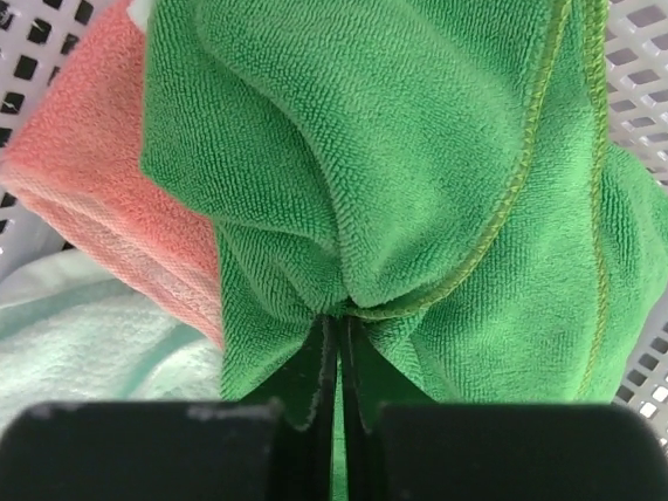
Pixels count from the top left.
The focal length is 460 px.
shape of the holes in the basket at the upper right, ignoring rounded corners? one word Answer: Rectangular
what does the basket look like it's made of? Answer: White plastic
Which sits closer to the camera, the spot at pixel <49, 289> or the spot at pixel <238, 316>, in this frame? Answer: The spot at pixel <238, 316>
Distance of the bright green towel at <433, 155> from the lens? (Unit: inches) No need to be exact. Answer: 5 inches
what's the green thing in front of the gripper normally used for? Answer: Drying or wiping things
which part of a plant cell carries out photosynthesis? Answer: The chloroplast
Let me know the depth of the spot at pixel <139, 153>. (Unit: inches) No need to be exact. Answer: 5 inches
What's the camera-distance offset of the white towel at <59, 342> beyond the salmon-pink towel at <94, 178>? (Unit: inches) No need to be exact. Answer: 1 inch
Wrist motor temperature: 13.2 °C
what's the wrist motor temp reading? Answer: The wrist motor temperature is 13.2 °C.
